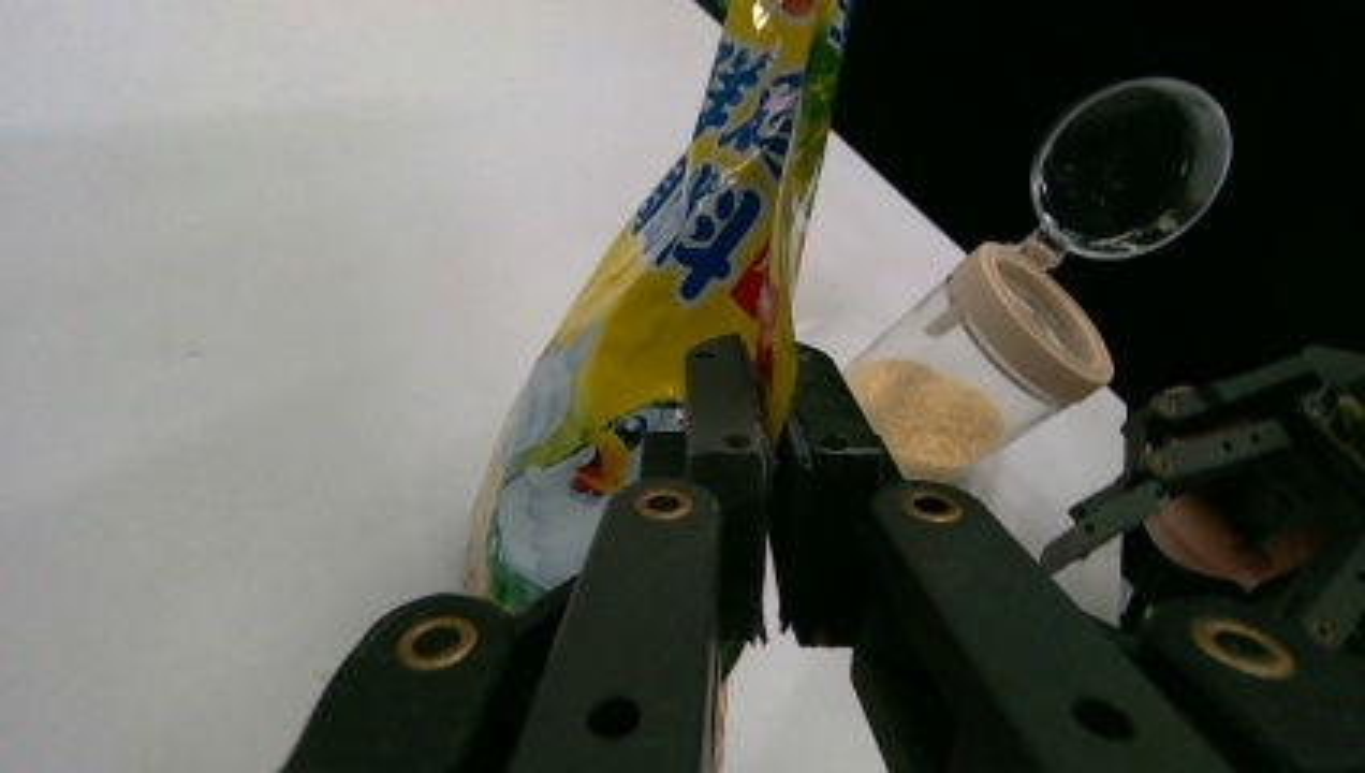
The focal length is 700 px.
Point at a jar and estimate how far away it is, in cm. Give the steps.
Pixel: (986, 359)
Opposite edges: (929, 294), (1020, 435)
Size in the image = √((1020 − 929)² + (435 − 294)²) = 168 px
Real size ≈ 7.4 cm
Distance = focal length × real size ÷ size in the image = 700 × 7.4 ÷ 168 = 30.8 cm
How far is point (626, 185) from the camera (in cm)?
36.2
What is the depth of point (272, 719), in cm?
15.4
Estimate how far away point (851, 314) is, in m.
0.409
